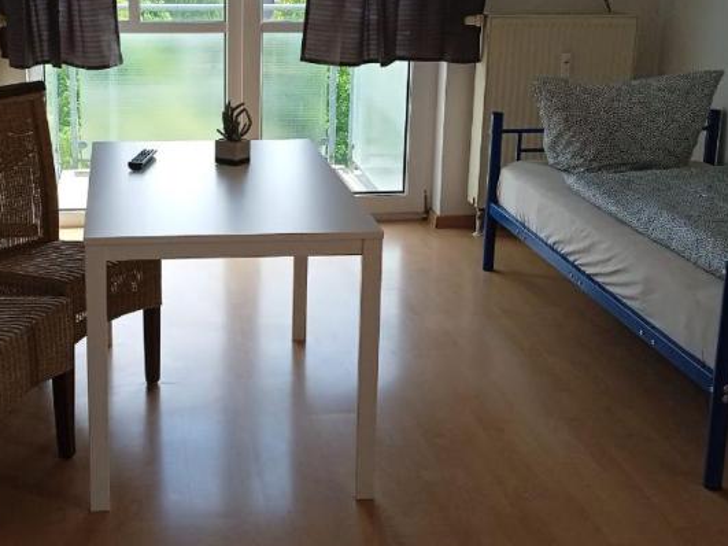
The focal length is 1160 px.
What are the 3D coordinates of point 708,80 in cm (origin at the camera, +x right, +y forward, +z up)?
(130, 449, 73)

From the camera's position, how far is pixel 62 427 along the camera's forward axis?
304cm

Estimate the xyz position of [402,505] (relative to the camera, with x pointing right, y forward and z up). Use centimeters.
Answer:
(9, 293, -57)

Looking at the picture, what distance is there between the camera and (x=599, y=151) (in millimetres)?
4370

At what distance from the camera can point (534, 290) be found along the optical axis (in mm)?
4618

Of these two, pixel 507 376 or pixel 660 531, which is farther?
pixel 507 376

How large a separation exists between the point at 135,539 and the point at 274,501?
14.8 inches

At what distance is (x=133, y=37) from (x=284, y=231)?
2594 mm

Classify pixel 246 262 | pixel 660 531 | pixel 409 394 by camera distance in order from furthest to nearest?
1. pixel 246 262
2. pixel 409 394
3. pixel 660 531

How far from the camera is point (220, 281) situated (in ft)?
14.7

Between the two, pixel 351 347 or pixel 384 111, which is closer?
pixel 351 347

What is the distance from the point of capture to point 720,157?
480 centimetres

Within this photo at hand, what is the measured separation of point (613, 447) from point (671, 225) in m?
0.72

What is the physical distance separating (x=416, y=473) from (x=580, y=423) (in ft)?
2.02

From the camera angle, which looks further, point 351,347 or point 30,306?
point 351,347

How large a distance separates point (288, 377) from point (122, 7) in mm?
2127

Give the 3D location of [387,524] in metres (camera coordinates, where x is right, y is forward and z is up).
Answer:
(0.05, 2.84, -0.60)

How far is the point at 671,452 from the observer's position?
3.30 metres

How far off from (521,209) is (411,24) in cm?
105

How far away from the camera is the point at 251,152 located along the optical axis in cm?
356

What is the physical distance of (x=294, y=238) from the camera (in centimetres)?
273

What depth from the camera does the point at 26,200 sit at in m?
3.41

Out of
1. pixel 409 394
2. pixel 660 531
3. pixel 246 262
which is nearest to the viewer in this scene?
pixel 660 531
